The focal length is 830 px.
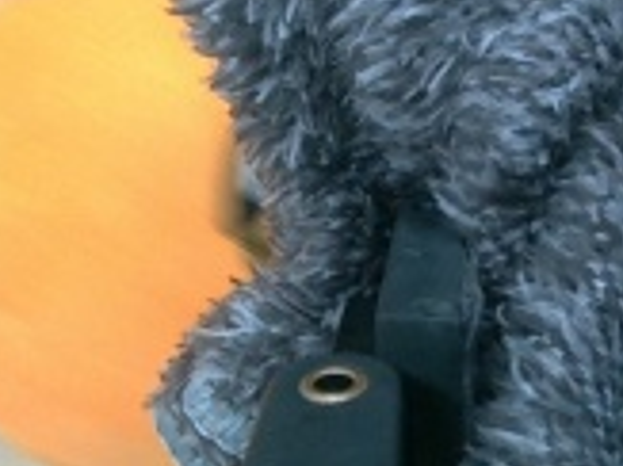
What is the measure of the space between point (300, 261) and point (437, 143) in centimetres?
2.0

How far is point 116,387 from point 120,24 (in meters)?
0.071

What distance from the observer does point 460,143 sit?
0.082 m

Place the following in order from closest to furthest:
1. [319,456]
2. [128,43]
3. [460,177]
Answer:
[319,456] → [460,177] → [128,43]

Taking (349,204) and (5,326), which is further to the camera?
(5,326)

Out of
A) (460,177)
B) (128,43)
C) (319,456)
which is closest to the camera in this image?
(319,456)

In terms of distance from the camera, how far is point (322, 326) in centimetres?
9.0

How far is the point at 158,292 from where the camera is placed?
0.167m

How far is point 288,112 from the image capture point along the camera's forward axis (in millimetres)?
89

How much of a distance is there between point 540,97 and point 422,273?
21mm

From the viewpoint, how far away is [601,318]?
74 mm

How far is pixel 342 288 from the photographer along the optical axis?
0.090 m

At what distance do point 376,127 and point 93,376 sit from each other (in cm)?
10.5

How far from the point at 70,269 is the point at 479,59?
110 mm

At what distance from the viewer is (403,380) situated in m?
0.073

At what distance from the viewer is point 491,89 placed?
3.19 inches

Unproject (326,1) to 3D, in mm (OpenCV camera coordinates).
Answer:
(2, -24, 86)

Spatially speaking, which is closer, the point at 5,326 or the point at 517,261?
the point at 517,261

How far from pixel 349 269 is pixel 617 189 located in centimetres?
2.9

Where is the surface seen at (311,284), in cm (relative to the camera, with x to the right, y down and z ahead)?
(0.0, 0.5, 9.0)

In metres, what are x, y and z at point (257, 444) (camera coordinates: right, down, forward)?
(-0.004, 0.016, 0.064)

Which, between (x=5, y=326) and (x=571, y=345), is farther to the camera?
(x=5, y=326)

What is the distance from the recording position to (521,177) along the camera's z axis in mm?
79
